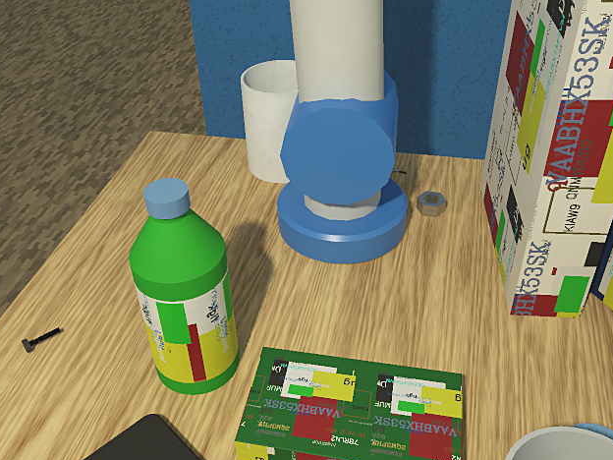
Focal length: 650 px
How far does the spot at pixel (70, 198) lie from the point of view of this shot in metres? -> 2.352m
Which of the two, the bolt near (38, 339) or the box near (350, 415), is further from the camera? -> the bolt
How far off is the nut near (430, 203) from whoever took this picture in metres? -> 0.678m
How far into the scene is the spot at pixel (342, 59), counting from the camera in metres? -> 0.524m
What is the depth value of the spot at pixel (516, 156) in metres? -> 0.565m
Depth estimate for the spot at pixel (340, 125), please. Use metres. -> 0.543m
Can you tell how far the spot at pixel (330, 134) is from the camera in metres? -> 0.550m
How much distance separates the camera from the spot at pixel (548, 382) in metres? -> 0.517m
